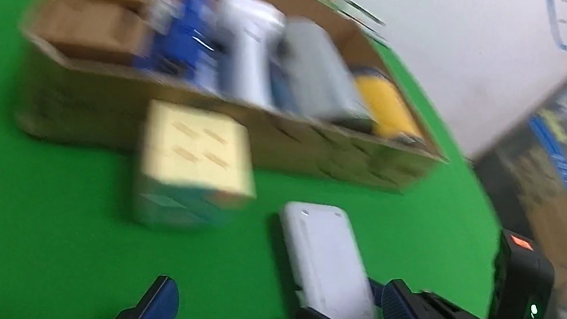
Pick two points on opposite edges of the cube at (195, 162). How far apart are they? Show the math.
Physical size ≈ 7.7 cm
Edges: (192, 227), (198, 108)
Size in the image = sqrt((198 - 192)^2 + (227 - 108)^2) = 119 px
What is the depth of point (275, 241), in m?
0.227
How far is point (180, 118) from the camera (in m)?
0.164
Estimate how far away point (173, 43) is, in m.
0.172
